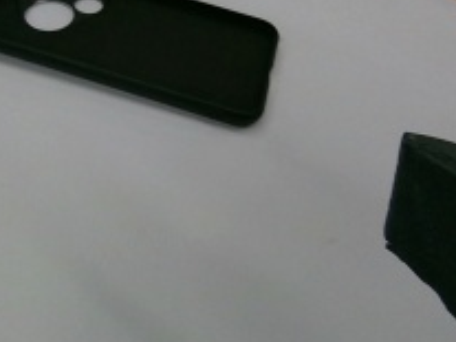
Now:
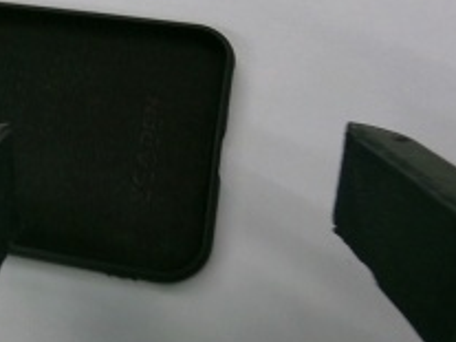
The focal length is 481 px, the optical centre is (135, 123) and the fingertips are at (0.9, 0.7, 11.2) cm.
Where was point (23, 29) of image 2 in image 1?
[163, 7]
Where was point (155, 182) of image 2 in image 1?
[232, 82]
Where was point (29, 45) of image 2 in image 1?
[166, 15]
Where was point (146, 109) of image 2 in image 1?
[229, 52]
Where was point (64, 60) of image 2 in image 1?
[186, 25]
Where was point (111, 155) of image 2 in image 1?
[208, 68]
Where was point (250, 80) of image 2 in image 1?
[285, 53]
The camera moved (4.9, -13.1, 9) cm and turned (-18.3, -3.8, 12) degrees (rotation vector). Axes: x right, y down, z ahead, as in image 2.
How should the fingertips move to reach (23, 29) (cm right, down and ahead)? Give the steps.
Same point in image 1: (163, 7)
Lens distortion: small
With the camera's turn undone = (163, 7) rotated by (18.3, 3.8, -12) degrees = (155, -184)
Disparity in y = -184 − 29 = -213 px
Pixels from centre = -184 − 123 = -307 px
Depth = (focal length × move down − pixels from centre × move ahead) ÷ disparity = (481 × (-13.1) − (-307) × 9) ÷ (-213) = (-6301.1 − (-2763)) ÷ (-213) = -3538.1 ÷ (-213) = 16.6 cm
Right of the camera = (x − centre x) × depth ÷ focal length = (23 − 135) × 16.6 ÷ 481 = -3.9 cm
Down from the camera = (y − centre y) × depth ÷ focal length = (29 − 123) × 16.6 ÷ 481 = -3.2 cm
Offset = (right, down, depth) − fingertips = (-3.9, -3.2, 16.6) − (0.9, 0.7, 11.2) = (-4.8, -3.9, 5.4) cm
Is that point where the fingertips would close? no
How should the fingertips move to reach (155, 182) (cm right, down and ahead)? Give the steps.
Same point in image 1: (232, 82)
Lens distortion: small
With the camera's turn undone = (232, 82) rotated by (18.3, 3.8, -12) degrees = (247, -110)
Disparity in y = -110 − 182 = -292 px
Pixels from centre = -110 − 123 = -233 px
Depth = (focal length × move down − pixels from centre × move ahead) ÷ disparity = (481 × (-13.1) − (-233) × 9) ÷ (-292) = (-6301.1 − (-2097)) ÷ (-292) = -4204.1 ÷ (-292) = 14.4 cm
Right of the camera = (x − centre x) × depth ÷ focal length = (155 − 135) × 14.4 ÷ 481 = 0.6 cm
Down from the camera = (y − centre y) × depth ÷ focal length = (182 − 123) × 14.4 ÷ 481 = 1.8 cm
Offset = (right, down, depth) − fingertips = (0.6, 1.8, 14.4) − (0.9, 0.7, 11.2) = (-0.3, 1.1, 3.2) cm
Is that point where the fingertips would close? no
